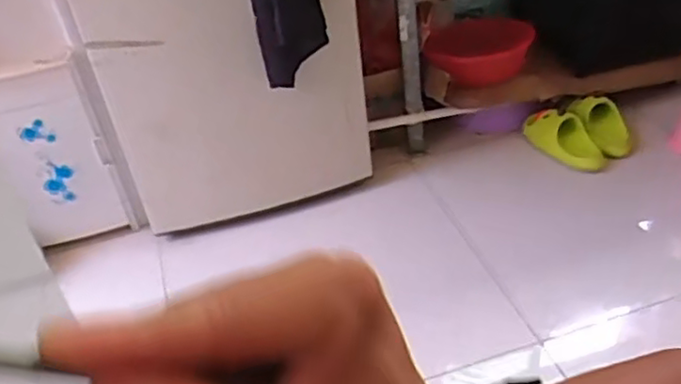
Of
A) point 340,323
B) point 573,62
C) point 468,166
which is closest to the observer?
point 340,323

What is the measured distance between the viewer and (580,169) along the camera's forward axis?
1.45 m

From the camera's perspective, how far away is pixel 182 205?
138.5cm

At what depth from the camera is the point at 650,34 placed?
5.437 ft

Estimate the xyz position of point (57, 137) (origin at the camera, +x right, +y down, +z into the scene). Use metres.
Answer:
(-0.528, -0.101, 1.250)

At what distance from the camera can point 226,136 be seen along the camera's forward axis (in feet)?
4.37

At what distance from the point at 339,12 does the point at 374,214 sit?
0.44 metres

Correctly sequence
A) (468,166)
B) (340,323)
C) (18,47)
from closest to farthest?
(340,323) < (18,47) < (468,166)

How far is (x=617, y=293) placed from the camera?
4.233ft

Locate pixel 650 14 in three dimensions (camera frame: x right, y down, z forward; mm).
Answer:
(749, -429, 1620)

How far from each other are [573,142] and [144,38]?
35.95 inches

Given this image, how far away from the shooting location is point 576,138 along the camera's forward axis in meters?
1.46

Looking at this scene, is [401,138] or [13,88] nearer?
[13,88]

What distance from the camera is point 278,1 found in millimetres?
1027

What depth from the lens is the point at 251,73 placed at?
127.5cm

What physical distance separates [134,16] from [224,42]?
16.7 centimetres

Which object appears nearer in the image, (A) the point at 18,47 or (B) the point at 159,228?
(A) the point at 18,47

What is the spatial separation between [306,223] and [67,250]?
1.611ft

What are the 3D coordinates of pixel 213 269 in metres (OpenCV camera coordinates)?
(-0.270, 0.165, 1.428)

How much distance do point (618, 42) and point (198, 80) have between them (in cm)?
105.5

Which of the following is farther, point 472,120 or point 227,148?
point 472,120

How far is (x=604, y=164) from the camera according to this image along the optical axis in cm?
142.9

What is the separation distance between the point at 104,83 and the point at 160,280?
0.43m
